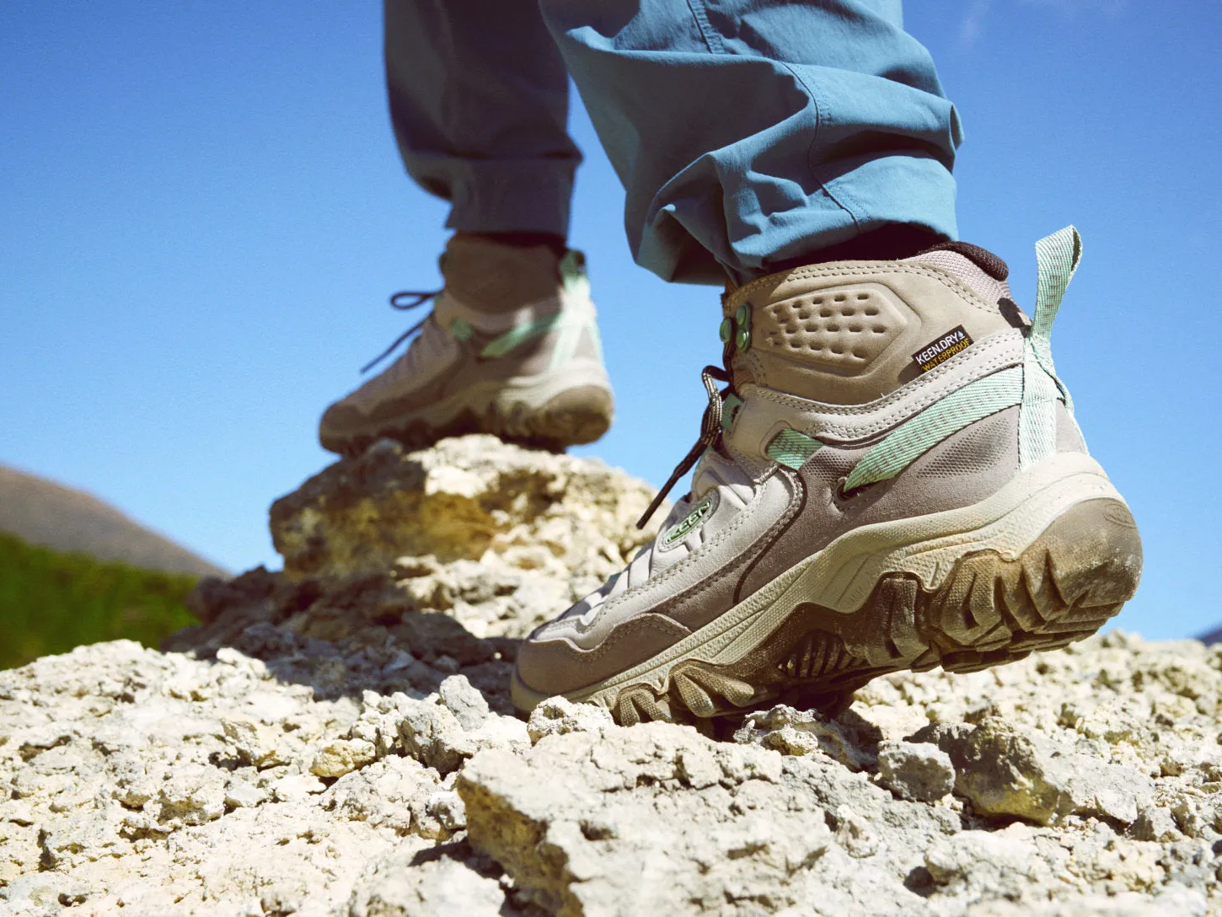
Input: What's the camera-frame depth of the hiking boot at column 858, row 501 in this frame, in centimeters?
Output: 52.3 cm
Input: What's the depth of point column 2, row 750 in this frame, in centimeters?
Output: 62.7 cm
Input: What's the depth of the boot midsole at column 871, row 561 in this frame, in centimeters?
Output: 51.9 cm
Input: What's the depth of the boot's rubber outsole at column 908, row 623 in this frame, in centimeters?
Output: 51.4 cm
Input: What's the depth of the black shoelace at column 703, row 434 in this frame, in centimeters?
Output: 58.9 cm
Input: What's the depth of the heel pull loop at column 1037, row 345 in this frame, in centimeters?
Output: 53.6 cm
